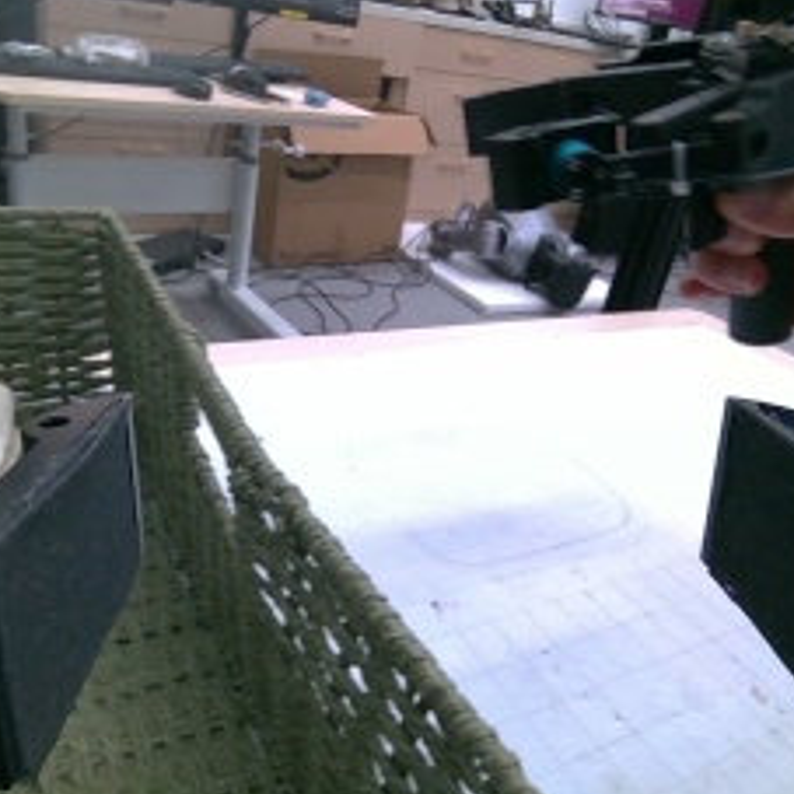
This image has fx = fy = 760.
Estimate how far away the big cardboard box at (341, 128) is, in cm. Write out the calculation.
Physical span ≈ 75.0 cm
Edge pixels: (340, 56), (343, 259)
Apparent span = √((343 - 340)² + (259 - 56)²) = 203 px
Depth = focal length · physical span / apparent span = 760 · 75.0 / 203 = 280.8 cm
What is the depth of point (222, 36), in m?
2.488
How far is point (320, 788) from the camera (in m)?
0.224
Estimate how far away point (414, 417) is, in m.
0.505
